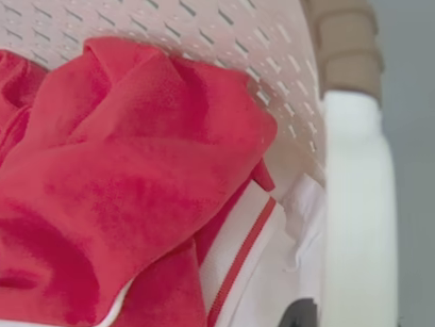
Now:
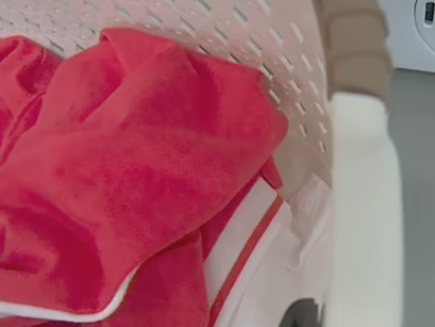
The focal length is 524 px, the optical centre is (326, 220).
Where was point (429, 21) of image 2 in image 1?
out of view
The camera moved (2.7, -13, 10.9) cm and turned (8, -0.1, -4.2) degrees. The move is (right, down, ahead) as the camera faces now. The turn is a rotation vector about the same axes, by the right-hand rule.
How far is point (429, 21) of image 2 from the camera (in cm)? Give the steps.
Same point in image 1: out of view, so can't triangulate
Depth by eye ≈ 26.9 cm
